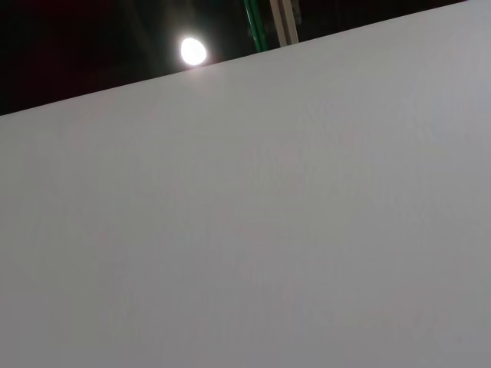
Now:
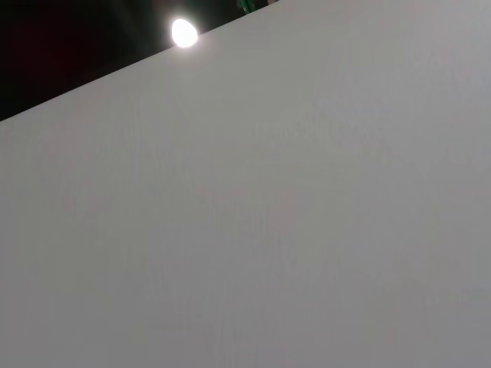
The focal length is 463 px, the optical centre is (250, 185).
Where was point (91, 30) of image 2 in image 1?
[104, 35]
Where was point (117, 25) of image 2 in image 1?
[130, 34]
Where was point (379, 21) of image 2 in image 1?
[378, 82]
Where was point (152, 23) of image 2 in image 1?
[164, 37]
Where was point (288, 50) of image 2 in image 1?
[290, 95]
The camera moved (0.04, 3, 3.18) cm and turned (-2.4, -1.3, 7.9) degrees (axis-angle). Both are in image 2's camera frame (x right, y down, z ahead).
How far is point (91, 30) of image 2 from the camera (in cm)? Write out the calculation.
Same point in image 1: (104, 35)
Lens distortion: small
Corrected for the turn = (104, 35) rotated by (2.4, 1.3, -7.9) degrees = (93, 36)
Shift in y = 36 - 30 = 6 px, too small to triangulate
Depth ≈ 336.7 cm
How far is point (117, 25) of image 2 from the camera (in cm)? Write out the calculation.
Same point in image 1: (130, 34)
Lens distortion: small
Corrected for the turn = (130, 34) rotated by (2.4, 1.3, -7.9) degrees = (118, 31)
Shift in y = 31 - 25 = 6 px, too small to triangulate
Depth ≈ 336.9 cm
